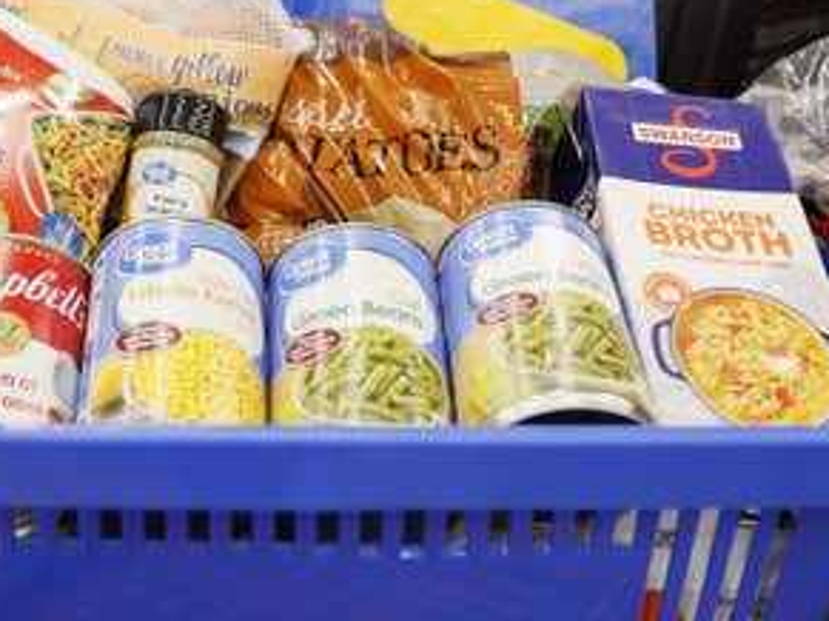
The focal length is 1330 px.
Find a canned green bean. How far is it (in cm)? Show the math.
Position in the image: (536, 323)
Opposite edges: (485, 212), (582, 420)
Span in pixels = √((582 − 485)² + (420 − 212)²) = 230 px
Physical span ≈ 7.7 cm
Distance from the camera = focal length × physical span ÷ span in pixels = 1330 × 7.7 ÷ 230 = 44.5 cm
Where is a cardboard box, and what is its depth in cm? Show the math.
Position in the image: (713, 263)
Opposite edges: (616, 89), (804, 423)
Span in pixels = √((804 − 616)² + (423 − 89)²) = 383 px
Physical span ≈ 14.1 cm
Distance from the camera = focal length × physical span ÷ span in pixels = 1330 × 14.1 ÷ 383 = 49.0 cm
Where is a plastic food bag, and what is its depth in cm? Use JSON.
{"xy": [109, 15], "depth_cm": 63.4}
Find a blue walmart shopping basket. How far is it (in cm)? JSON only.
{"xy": [286, 593], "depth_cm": 43.8}
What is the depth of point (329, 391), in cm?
43.0
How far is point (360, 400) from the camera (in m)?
0.426
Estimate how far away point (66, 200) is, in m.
0.534
